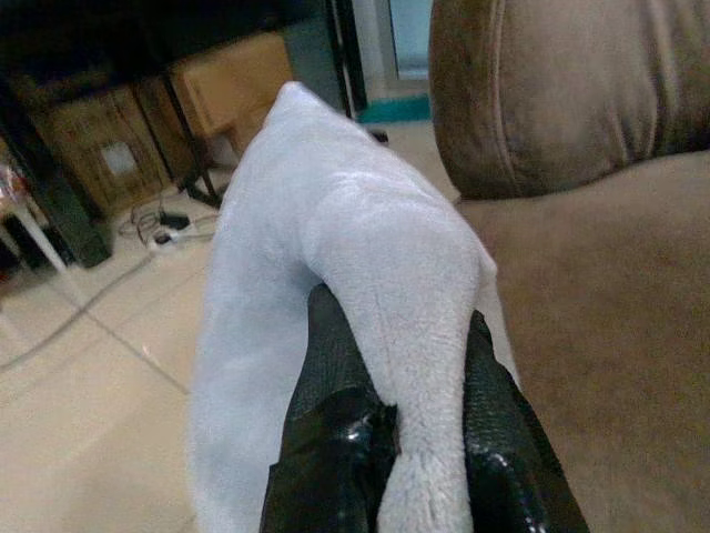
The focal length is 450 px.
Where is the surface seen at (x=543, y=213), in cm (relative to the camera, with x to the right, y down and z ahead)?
(17.5, -4.6, 42.1)

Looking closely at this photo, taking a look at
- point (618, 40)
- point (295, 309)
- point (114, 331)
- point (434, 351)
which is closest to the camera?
point (434, 351)

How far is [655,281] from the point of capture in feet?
1.000

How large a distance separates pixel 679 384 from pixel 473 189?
28.5cm

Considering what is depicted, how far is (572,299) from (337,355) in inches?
11.55

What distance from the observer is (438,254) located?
0.225ft

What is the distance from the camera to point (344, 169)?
0.103 metres

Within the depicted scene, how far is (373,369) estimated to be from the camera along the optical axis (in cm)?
6.1

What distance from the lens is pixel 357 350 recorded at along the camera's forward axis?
6.3cm

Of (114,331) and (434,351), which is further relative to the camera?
(114,331)

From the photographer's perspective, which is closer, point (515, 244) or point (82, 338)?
point (515, 244)

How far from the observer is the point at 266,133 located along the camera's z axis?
0.157 metres

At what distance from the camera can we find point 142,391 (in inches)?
34.39

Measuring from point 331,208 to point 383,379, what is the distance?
0.038 metres

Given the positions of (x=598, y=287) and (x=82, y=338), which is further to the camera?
(x=82, y=338)

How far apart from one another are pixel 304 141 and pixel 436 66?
36.0cm

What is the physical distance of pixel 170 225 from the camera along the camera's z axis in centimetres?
131.0

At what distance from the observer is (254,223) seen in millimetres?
118

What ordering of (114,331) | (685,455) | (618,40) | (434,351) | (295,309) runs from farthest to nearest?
1. (114,331)
2. (618,40)
3. (685,455)
4. (295,309)
5. (434,351)

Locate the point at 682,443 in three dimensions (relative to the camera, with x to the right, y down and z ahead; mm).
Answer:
(163, 90, 225)

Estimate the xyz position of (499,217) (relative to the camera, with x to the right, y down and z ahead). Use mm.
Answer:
(140, -44, 437)

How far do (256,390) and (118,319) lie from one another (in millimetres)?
1119

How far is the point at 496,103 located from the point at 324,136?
0.336 metres
